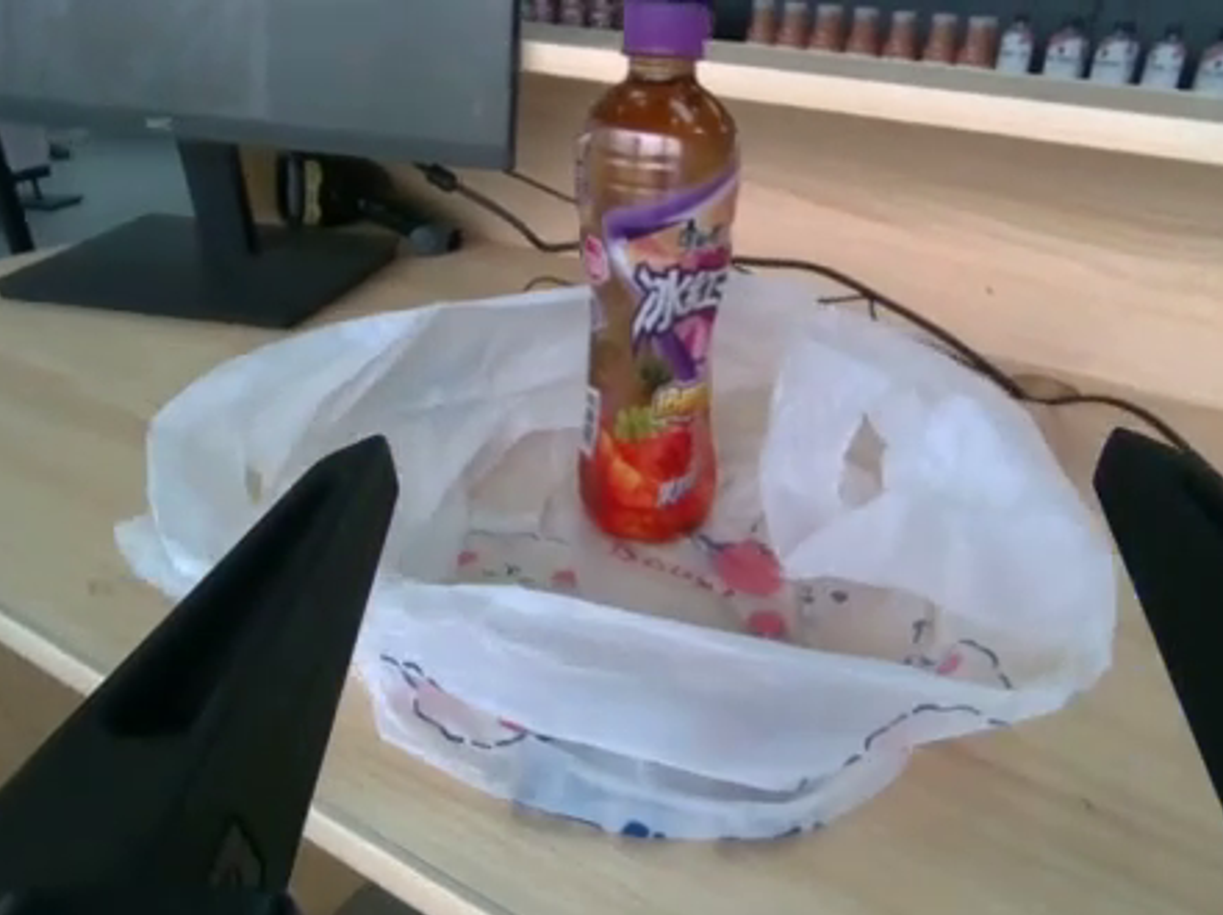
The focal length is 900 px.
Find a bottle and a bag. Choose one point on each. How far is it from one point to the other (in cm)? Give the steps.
Bottle: at (655, 184), depth: about 32.7 cm
Bag: at (694, 689), depth: about 27.4 cm
Difference in the image plane: about 17.3 cm
Depth difference = 32.7 - 27.4 = 5.3 cm
Straight-line distance = sqrt(difference in the image plane^2 + depth difference^2) = sqrt(17.3^2 + 5.3^2) = 18.1 cm
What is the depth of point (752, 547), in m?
0.40
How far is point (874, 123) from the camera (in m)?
0.58
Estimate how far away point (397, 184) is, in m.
0.76
